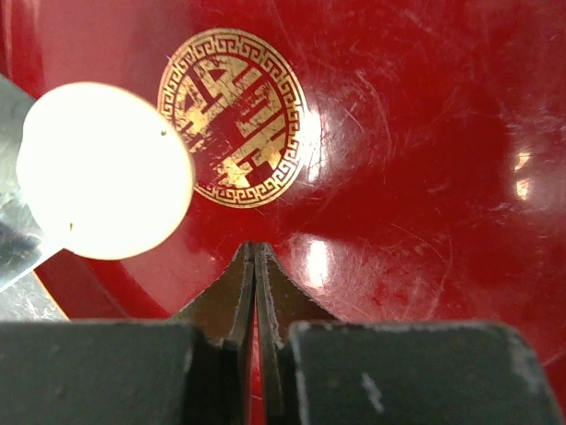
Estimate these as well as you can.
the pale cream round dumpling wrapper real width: 53 millimetres
